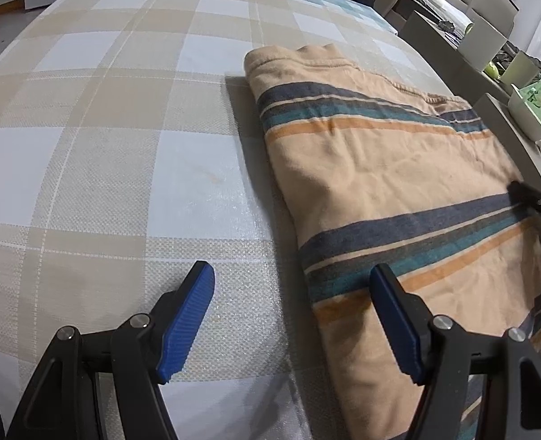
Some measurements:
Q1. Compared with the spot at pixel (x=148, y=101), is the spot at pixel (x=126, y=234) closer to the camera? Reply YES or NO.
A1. YES

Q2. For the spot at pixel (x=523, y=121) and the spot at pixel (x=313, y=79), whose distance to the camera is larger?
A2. The spot at pixel (x=523, y=121)

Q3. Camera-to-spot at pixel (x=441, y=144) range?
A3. 21.6 centimetres

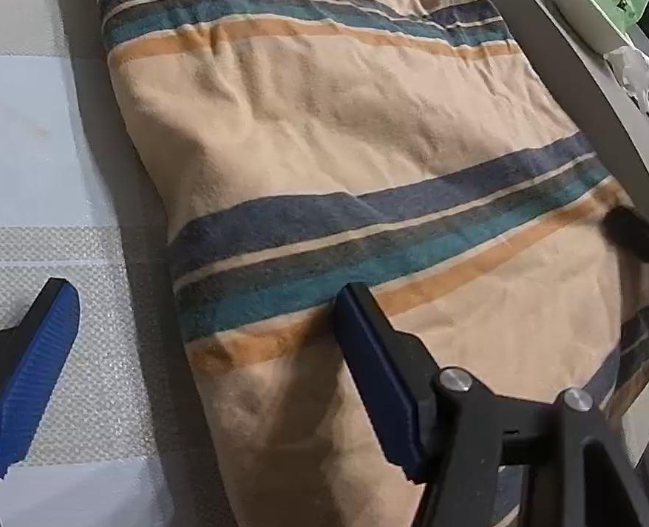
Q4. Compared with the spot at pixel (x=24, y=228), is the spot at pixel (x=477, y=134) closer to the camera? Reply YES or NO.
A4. NO

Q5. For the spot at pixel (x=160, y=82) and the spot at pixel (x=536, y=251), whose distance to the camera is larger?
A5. The spot at pixel (x=536, y=251)

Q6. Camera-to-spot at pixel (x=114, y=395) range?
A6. 12.3 centimetres

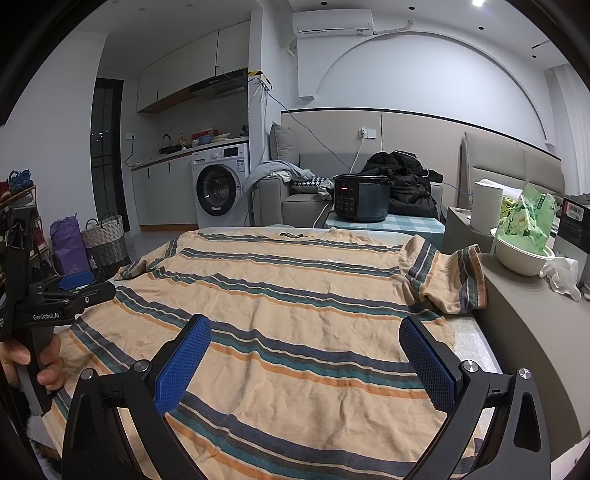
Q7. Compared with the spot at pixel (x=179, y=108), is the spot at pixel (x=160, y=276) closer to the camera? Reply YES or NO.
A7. YES

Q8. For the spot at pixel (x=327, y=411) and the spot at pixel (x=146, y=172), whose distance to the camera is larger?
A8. The spot at pixel (x=146, y=172)

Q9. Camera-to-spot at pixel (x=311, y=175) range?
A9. 184.6 centimetres

